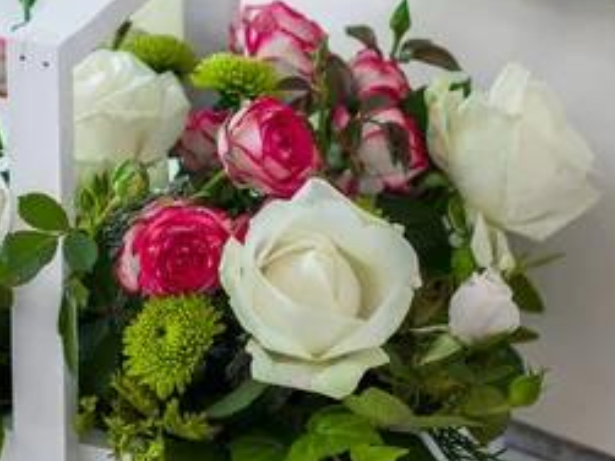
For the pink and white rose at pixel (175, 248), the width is 4 cm.
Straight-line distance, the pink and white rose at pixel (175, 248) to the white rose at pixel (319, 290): 5 cm.
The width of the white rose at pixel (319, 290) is 7 cm.
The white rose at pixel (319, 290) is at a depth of 113 cm.
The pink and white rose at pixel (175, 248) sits 115 cm from the camera.
